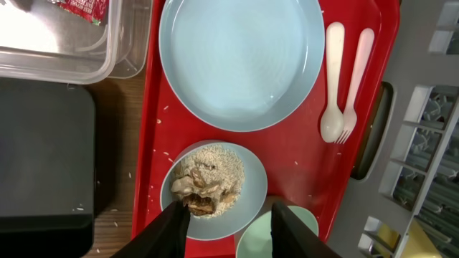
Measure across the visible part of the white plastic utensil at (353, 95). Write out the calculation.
Real span ≈ 15.6 cm
Opposite edges: (343, 143), (369, 29)
Apparent span = √((369 - 343)² + (143 - 29)²) = 117 px
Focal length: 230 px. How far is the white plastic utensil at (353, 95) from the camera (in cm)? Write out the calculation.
Distance from the camera = focal length × real span / apparent span = 230 × 15.6 / 117 = 30.7 cm
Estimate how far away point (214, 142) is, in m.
0.26
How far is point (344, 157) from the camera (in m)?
0.35
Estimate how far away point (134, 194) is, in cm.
27.7
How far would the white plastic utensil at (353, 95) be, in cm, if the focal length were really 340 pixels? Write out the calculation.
Distance from the camera = focal length × real span / apparent span = 340 × 15.6 / 117 = 45.3 cm
